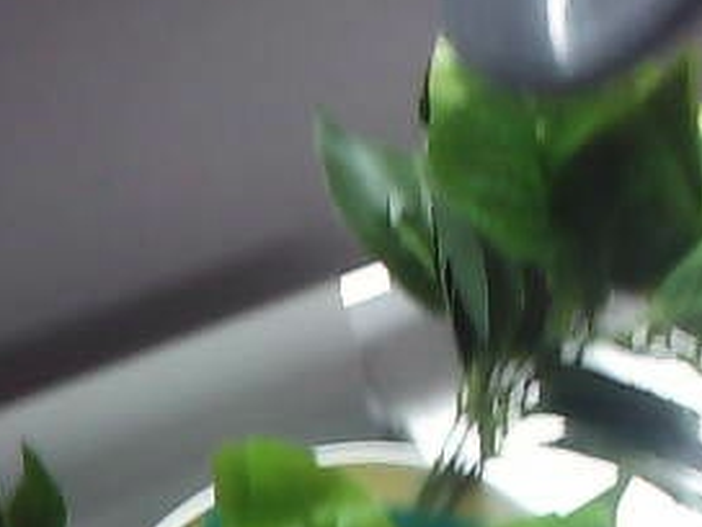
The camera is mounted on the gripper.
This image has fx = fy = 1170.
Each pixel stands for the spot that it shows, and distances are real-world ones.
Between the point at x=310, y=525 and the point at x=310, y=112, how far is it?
Approximately 36.3 centimeters
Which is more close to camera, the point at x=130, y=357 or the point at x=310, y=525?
The point at x=310, y=525
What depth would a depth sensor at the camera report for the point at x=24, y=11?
Approximately 49.6 centimeters
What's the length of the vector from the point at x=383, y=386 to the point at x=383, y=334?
Approximately 4.2 centimeters
